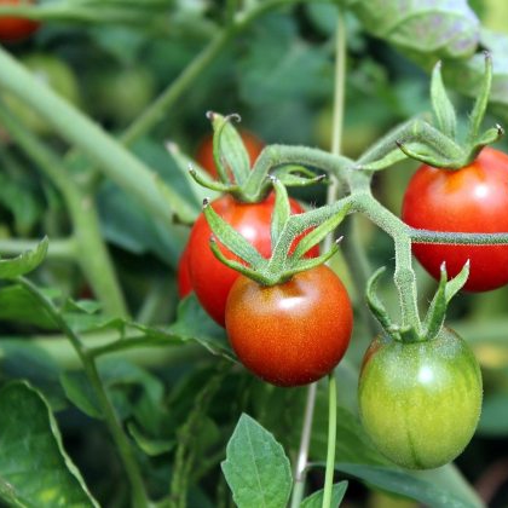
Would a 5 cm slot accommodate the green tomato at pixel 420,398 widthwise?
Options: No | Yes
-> Yes
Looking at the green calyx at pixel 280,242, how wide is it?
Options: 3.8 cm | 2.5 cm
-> 2.5 cm
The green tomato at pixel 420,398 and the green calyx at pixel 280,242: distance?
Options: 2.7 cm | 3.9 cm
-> 3.9 cm
